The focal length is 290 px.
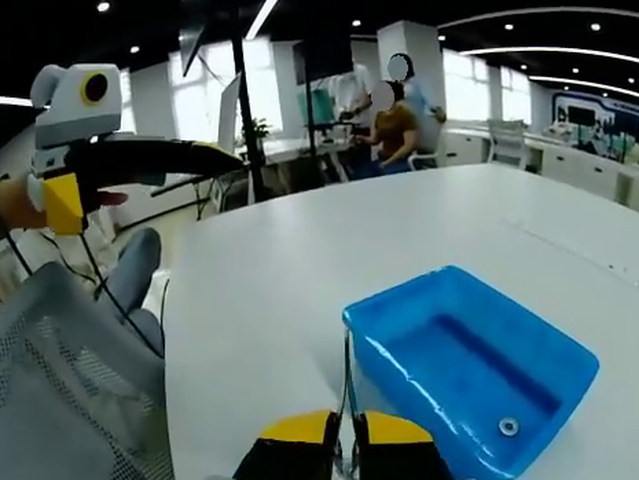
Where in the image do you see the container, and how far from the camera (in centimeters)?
(472,358), 20.3 centimeters

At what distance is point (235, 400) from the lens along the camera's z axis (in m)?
0.201

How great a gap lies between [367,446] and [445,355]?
0.174 meters

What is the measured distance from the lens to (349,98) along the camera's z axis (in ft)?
7.705

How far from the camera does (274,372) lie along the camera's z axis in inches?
8.98

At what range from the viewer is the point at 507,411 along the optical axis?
14.7cm

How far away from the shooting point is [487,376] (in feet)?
0.599

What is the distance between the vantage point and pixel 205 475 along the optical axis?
13.8 cm

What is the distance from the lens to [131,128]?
3.302 m

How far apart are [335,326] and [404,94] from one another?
2278 mm

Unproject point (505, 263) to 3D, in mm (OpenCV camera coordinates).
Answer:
(251, 27, 335)

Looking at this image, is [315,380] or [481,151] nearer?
[315,380]

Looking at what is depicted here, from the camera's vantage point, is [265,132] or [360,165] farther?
[265,132]

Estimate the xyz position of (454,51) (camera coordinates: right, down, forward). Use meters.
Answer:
(2.404, -3.666, 4.200)

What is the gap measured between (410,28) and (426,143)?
7.943 ft

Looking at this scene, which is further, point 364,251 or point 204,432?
point 364,251

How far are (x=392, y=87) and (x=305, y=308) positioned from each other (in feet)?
6.965

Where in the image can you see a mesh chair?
(52, 399)

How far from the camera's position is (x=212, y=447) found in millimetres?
160
